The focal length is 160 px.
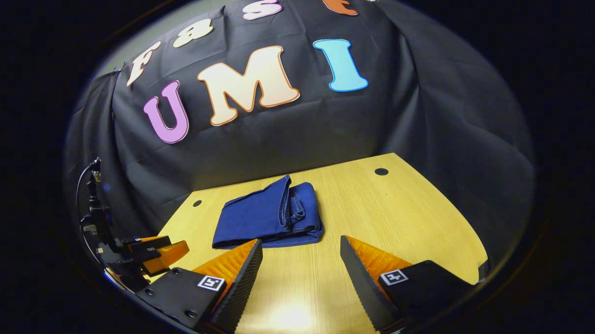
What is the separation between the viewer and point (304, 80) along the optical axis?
1.701ft

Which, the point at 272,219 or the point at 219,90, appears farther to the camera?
the point at 219,90

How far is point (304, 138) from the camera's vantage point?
0.639 m

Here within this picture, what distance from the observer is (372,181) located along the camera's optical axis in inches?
21.20

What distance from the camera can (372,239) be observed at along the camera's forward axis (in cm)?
31.8

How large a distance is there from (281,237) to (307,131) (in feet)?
1.486

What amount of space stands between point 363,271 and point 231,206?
532 mm

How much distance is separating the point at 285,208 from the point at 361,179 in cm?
33.3

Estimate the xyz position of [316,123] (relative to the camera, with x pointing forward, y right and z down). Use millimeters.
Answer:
(610, 73, -196)

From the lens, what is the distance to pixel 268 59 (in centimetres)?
46.2

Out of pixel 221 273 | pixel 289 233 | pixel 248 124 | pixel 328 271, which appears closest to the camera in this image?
pixel 221 273

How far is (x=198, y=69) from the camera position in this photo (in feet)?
1.446

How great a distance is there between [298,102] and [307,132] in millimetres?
146

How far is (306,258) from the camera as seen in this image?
1.037 ft

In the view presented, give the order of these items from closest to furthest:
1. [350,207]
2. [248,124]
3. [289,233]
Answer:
[289,233] → [350,207] → [248,124]

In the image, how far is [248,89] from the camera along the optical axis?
0.520 meters

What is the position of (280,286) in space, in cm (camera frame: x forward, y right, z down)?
(24.9, -3.8, 29.4)

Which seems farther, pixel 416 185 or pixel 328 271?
pixel 416 185

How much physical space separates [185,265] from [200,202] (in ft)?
1.262

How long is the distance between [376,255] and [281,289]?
0.915 feet

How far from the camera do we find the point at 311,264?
0.971 ft

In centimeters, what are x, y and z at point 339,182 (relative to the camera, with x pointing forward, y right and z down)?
(58.7, 15.9, 6.6)
